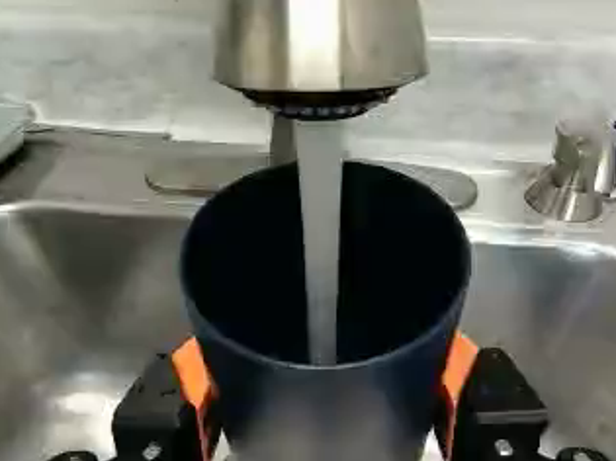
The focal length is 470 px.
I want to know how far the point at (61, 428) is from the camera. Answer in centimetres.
42.0 cm.
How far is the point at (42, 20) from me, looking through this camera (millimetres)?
419 mm.
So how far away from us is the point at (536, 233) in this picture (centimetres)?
32.2 cm.
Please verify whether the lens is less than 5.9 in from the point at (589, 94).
No.
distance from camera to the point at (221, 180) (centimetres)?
37.1 cm.
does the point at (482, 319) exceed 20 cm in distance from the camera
Yes.
